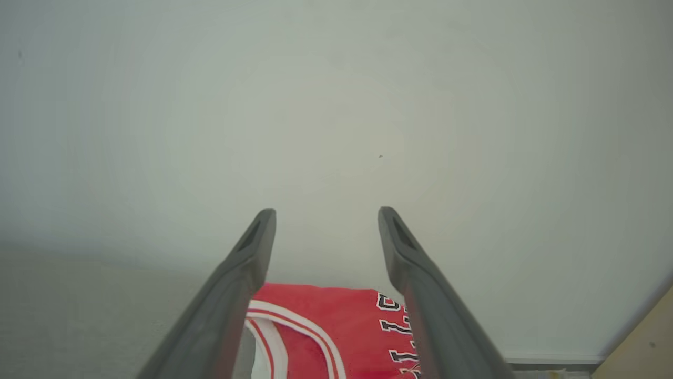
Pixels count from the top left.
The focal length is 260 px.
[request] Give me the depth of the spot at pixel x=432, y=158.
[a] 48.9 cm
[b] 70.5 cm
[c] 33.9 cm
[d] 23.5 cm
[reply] a
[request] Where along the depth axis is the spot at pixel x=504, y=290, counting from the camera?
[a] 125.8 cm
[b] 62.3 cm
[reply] b
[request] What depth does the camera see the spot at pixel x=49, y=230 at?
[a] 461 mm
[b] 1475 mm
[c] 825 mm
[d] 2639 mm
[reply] a
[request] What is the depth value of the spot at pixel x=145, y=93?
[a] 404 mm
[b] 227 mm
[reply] a
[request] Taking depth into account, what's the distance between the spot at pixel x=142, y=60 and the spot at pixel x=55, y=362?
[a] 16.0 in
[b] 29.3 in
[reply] a
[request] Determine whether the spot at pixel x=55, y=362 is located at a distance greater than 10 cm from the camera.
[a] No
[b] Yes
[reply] b
